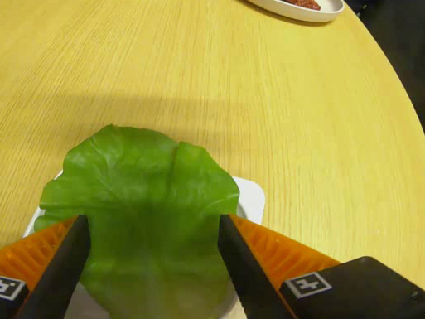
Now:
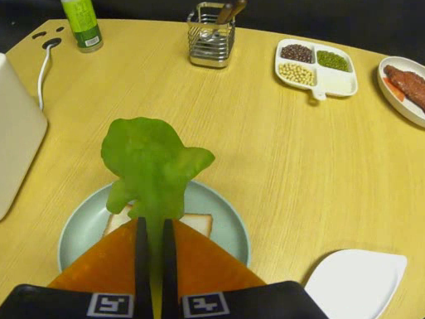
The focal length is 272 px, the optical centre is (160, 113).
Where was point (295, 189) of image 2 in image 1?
[65, 71]
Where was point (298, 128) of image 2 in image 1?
[97, 16]
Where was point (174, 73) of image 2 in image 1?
out of view
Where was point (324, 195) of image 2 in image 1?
[103, 76]
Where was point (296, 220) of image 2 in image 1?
[55, 104]
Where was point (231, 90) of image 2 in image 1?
out of view
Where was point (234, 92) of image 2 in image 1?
out of view
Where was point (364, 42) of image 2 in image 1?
out of view
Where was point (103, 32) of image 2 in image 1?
out of view
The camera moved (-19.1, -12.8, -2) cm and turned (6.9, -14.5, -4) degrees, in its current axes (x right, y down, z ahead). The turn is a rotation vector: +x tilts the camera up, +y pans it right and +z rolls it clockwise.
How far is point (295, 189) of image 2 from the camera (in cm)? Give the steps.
Same point in image 1: (65, 71)
Lens distortion: too large to triangulate
Depth by eye ≈ 29.5 cm
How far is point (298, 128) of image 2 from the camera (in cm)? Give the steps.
Same point in image 1: (97, 16)
Lens distortion: too large to triangulate
Depth by eye ≈ 36.4 cm
